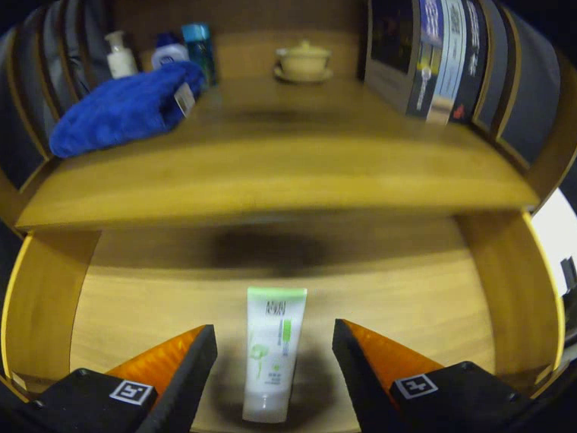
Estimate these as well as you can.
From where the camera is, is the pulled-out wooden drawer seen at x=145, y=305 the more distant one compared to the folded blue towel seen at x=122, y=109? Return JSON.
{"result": true}
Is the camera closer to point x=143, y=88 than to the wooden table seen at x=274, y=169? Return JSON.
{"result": false}
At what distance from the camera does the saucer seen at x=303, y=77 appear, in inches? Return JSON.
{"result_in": 12}
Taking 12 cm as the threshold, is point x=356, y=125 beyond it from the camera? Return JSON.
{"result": true}
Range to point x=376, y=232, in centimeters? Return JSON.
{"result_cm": 28}
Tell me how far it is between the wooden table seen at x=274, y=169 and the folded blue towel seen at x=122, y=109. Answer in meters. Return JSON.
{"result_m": 0.17}
